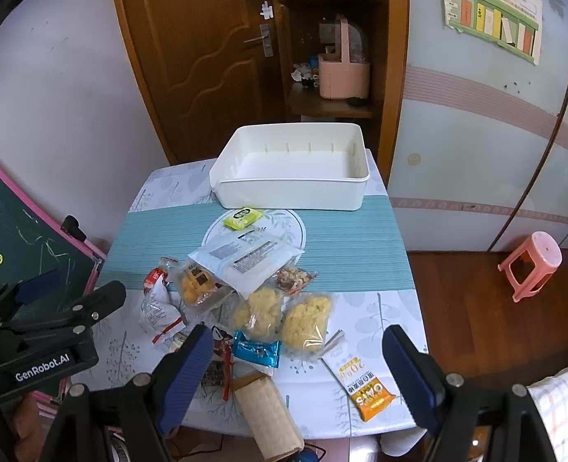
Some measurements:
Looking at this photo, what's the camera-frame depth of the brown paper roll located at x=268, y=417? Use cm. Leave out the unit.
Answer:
25.7
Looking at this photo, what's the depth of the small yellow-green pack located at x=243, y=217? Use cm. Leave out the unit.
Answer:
48.0
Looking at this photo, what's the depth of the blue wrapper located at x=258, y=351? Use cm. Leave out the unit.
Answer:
30.9
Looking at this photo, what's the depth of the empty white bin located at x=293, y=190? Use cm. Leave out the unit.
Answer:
46.8
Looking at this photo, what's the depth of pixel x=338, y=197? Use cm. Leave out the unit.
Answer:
46.6
